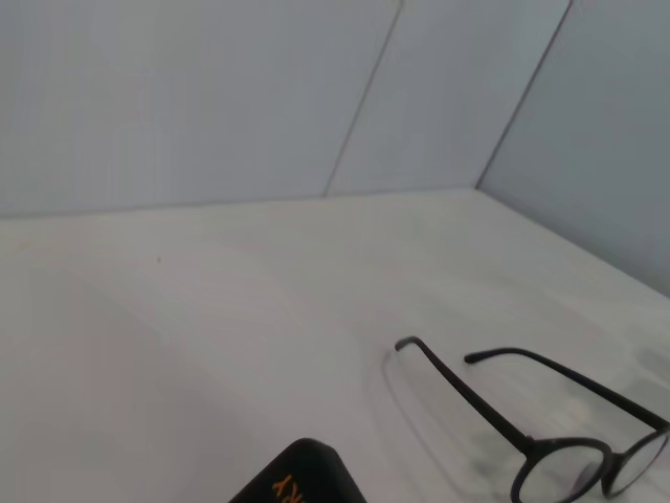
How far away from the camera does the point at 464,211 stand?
2.865ft

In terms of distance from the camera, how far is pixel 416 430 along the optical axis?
15.61 inches

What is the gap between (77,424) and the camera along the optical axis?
30.3 centimetres

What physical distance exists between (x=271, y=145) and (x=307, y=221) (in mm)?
84

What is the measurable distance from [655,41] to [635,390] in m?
0.521

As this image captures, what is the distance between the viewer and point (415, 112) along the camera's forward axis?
749 millimetres

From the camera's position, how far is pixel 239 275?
0.486 m

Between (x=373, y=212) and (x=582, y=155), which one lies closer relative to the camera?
(x=373, y=212)

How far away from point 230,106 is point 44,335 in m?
0.254

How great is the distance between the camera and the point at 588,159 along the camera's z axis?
3.026 feet

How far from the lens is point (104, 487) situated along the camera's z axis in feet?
0.914

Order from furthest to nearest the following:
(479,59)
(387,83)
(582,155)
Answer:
(582,155)
(479,59)
(387,83)

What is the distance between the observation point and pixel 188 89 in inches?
19.02

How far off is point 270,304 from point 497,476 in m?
0.190

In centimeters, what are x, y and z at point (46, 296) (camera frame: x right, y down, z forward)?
(-16.5, 2.4, 37.8)

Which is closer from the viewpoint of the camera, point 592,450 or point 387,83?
point 592,450

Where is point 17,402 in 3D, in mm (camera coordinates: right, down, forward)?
(-145, 69, 302)

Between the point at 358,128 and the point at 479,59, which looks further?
the point at 479,59

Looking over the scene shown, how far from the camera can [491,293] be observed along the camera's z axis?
64.2 centimetres

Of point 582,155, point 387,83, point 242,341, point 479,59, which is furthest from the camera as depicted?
point 582,155

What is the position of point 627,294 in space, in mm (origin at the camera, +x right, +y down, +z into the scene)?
(374, 51, 805)

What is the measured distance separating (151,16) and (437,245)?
399 mm

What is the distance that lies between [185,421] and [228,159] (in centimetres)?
28.6
